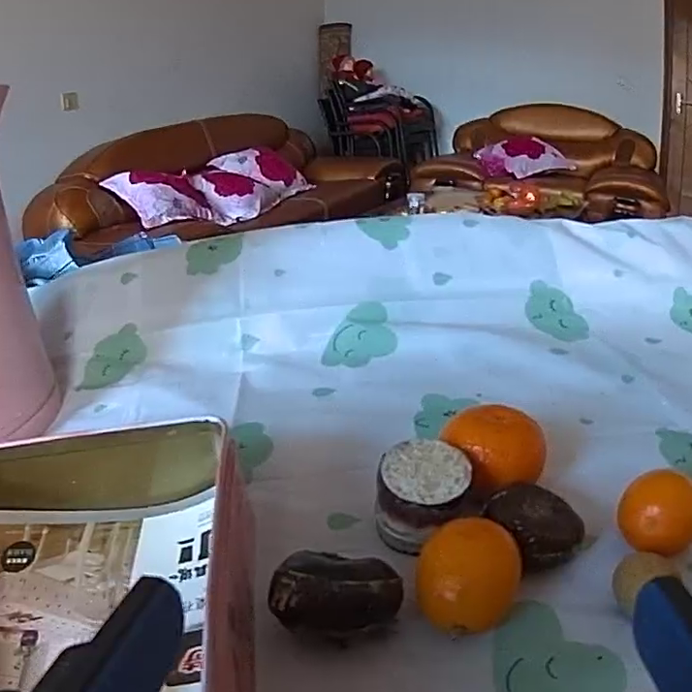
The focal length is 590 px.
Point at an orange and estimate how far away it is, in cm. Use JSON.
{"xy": [468, 562], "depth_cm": 18.4}
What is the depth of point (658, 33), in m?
3.216
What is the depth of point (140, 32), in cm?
244.8
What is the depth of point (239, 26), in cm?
310.6
